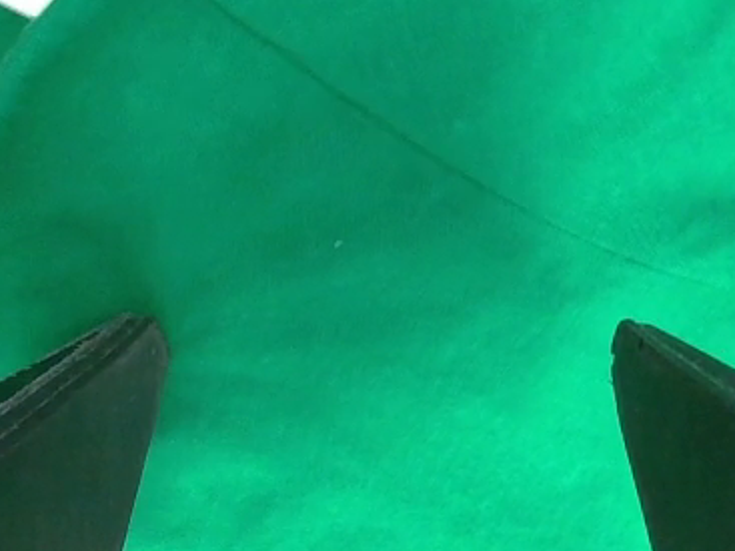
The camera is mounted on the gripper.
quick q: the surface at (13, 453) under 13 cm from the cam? Yes.
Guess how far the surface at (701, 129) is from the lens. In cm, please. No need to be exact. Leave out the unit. 17
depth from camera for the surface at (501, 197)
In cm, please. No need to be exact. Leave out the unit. 17
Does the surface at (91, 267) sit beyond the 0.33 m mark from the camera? No.
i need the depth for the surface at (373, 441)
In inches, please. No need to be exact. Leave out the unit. 7
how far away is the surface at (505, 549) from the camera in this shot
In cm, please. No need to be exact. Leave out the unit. 20
